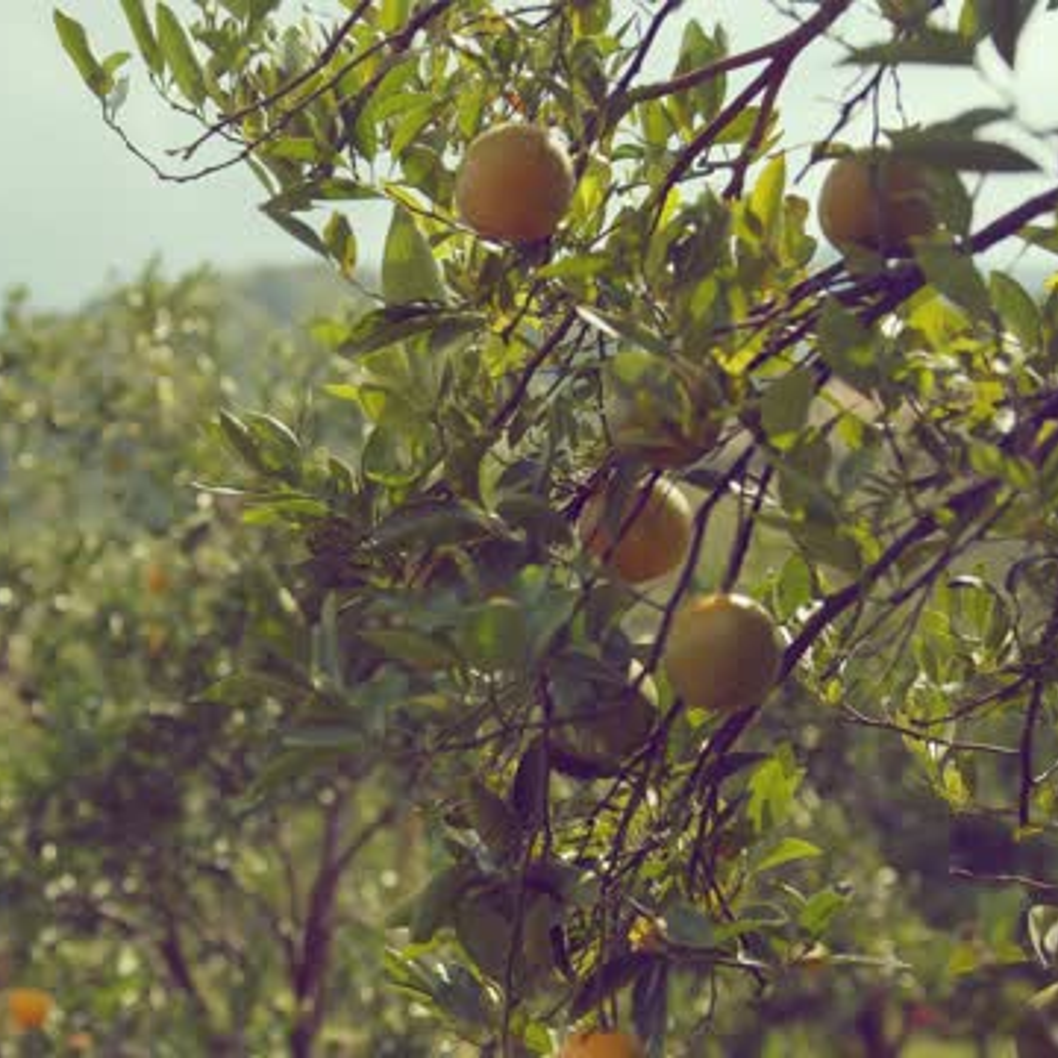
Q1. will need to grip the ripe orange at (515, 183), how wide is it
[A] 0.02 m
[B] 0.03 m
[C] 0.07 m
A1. C

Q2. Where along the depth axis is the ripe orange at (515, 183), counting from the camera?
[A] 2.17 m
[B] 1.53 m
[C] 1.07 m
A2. B

